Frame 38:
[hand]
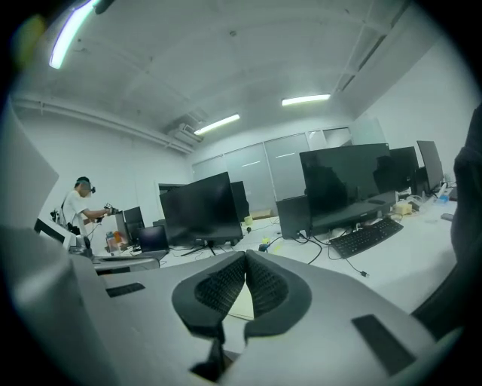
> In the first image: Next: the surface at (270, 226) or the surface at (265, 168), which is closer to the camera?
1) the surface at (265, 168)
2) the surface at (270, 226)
2
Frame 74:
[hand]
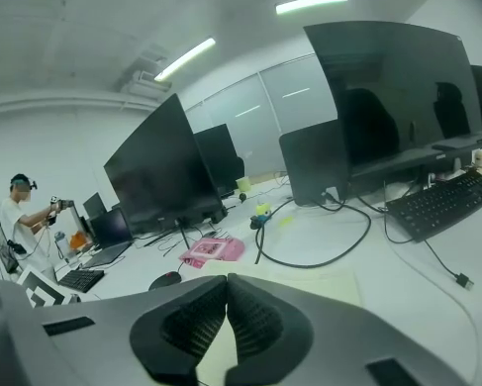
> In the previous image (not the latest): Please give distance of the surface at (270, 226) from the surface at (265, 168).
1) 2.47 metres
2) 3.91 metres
1
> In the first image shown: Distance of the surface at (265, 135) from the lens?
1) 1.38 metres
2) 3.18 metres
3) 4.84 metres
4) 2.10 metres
2
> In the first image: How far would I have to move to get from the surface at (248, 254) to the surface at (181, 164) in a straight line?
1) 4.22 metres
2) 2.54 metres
1
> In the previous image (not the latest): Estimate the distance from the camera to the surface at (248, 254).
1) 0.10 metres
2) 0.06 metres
1
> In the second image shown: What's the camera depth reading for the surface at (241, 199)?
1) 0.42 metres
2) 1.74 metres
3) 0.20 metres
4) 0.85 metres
4
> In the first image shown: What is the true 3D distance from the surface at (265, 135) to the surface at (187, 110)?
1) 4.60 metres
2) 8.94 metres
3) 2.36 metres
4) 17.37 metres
3
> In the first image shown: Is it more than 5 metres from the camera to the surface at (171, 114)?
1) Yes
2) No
2
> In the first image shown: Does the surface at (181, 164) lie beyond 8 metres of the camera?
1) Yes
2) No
2
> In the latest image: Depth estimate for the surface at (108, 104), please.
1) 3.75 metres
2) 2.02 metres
2
